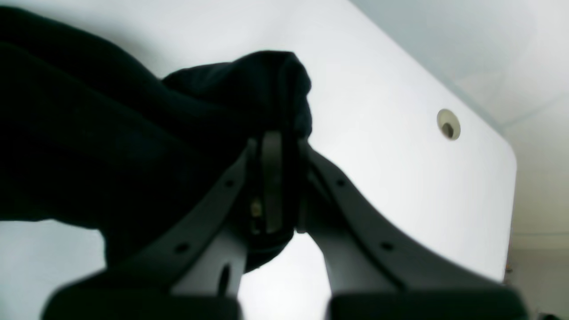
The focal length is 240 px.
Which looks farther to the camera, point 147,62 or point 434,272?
point 147,62

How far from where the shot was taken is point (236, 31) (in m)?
0.339

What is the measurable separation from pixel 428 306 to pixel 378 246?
21mm

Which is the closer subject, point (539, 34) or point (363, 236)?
point (363, 236)

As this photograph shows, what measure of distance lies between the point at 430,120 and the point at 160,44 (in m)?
0.472

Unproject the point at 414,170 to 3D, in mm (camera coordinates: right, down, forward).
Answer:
(227, 17, 425)

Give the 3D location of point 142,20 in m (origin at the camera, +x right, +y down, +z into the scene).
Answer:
(-0.173, -0.170, 0.293)

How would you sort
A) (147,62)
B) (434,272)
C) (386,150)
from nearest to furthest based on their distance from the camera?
(434,272) → (147,62) → (386,150)

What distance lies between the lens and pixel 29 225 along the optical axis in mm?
216

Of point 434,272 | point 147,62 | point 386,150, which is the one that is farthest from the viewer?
point 386,150

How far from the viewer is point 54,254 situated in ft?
0.719

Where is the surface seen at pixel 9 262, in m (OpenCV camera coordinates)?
(-0.239, 0.089, 0.206)

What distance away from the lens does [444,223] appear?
428 millimetres

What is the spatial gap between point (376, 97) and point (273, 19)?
0.692 feet

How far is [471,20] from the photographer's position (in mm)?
457

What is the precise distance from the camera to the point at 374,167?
390mm

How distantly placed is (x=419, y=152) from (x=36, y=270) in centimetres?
52.7

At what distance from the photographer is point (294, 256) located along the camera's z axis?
0.309 metres

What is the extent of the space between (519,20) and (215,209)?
620 millimetres

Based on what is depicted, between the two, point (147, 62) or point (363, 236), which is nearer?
point (363, 236)

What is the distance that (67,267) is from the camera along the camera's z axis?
221mm

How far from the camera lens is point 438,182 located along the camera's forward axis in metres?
0.444
